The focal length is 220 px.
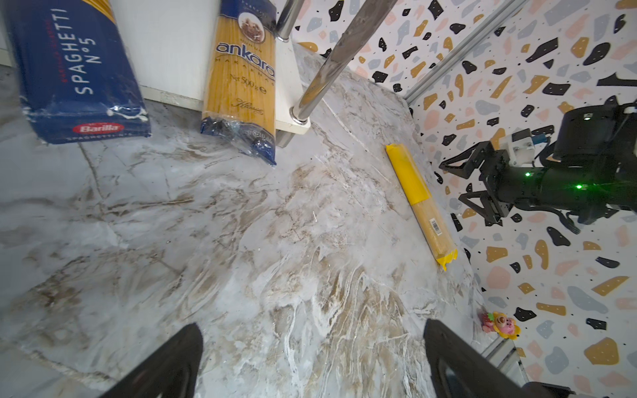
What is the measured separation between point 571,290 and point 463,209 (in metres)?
0.282

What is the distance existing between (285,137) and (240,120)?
130 mm

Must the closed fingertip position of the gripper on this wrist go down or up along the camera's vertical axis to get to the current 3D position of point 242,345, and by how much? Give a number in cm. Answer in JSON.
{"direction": "down", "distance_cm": 9.1}

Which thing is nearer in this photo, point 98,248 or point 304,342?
point 98,248

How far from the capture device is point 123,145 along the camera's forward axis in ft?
0.834

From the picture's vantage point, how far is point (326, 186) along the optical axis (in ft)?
1.348

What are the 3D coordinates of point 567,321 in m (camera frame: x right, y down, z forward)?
(0.593, 0.243, 0.521)

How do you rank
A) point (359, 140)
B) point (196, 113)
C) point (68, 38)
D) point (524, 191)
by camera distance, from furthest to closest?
point (359, 140) > point (524, 191) > point (196, 113) > point (68, 38)

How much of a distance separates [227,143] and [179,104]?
83 mm

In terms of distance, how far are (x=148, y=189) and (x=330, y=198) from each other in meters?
0.265

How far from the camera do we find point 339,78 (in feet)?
1.891

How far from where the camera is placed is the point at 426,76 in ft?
2.461

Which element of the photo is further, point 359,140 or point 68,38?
point 359,140

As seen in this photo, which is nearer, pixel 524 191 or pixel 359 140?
pixel 524 191

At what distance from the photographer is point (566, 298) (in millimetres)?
524

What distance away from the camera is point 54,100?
0.151 meters

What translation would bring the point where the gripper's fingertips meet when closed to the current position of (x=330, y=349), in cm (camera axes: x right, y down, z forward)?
(2.3, 12.7, 21.0)

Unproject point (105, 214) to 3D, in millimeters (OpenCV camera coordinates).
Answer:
(-210, 5, 224)

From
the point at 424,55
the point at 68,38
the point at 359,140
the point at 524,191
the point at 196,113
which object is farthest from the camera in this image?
the point at 424,55

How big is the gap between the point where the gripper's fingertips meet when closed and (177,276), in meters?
0.206

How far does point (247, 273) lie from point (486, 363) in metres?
0.253

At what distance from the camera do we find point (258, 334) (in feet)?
0.860

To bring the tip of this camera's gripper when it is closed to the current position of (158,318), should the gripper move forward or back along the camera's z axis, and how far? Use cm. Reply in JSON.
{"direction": "forward", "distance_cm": 12.5}

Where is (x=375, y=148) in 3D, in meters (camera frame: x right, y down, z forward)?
(0.151, -0.141, 0.552)

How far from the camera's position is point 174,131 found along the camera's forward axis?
0.292 m

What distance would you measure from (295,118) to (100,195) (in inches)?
9.53

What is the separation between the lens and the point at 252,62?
28.1cm
